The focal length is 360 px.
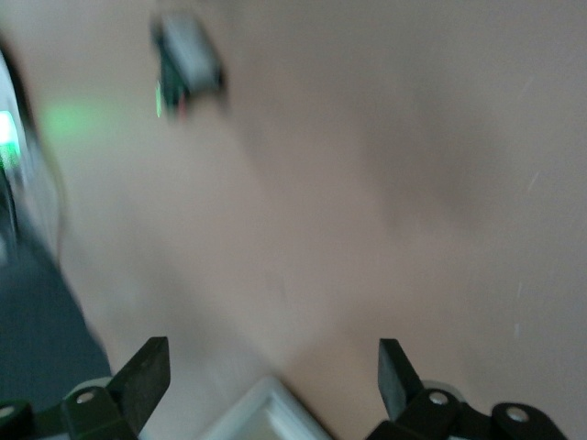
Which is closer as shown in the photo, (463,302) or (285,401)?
(463,302)

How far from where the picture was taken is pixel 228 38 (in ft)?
0.782

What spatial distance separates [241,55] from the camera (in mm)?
237

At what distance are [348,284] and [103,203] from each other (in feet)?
1.087

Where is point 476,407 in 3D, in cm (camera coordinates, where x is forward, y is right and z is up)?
(22.9, 11.7, -11.9)

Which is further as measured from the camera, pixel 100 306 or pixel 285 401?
pixel 100 306

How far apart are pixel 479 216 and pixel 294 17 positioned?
0.503ft

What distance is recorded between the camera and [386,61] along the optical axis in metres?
0.186

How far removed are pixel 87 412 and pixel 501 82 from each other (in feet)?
0.661

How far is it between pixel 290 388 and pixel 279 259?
14.0cm

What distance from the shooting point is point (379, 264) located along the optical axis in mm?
233

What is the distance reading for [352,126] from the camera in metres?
0.210

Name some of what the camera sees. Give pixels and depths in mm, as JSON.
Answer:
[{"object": "small black switch", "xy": [188, 60], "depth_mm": 232}]

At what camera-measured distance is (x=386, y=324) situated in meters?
0.247

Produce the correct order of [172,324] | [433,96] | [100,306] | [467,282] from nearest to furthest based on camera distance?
[433,96] < [467,282] < [172,324] < [100,306]

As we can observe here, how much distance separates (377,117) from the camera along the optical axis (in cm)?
19.9

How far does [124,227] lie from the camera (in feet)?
1.380

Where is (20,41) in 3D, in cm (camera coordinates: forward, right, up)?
(40.8, -31.8, 21.0)
